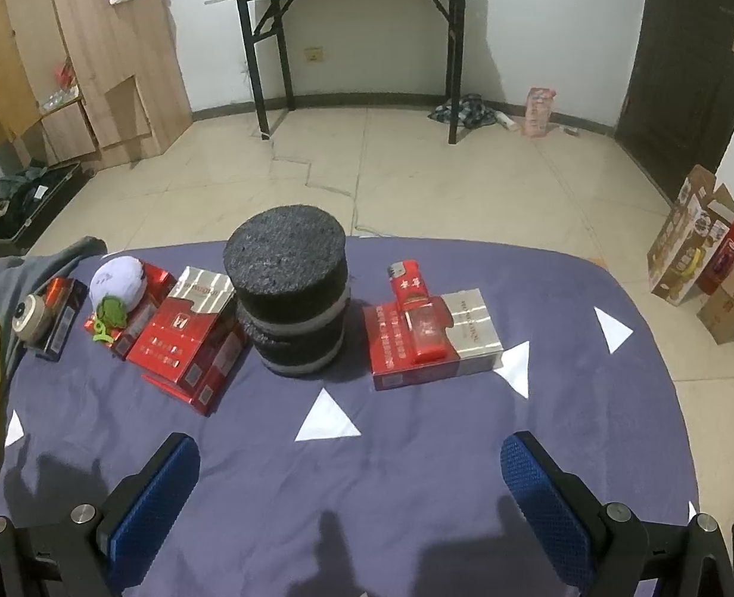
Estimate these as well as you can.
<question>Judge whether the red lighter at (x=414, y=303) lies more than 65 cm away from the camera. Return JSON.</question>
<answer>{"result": false}</answer>
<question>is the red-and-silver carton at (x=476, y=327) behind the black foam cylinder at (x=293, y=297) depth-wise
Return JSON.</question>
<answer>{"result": true}</answer>
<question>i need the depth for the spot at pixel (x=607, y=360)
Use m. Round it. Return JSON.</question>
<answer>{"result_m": 0.29}</answer>
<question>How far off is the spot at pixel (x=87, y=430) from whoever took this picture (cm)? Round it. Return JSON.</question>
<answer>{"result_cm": 28}</answer>
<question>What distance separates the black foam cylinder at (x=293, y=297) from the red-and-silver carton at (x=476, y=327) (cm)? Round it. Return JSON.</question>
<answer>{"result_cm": 15}</answer>
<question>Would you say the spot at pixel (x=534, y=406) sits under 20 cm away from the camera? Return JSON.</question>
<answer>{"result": false}</answer>
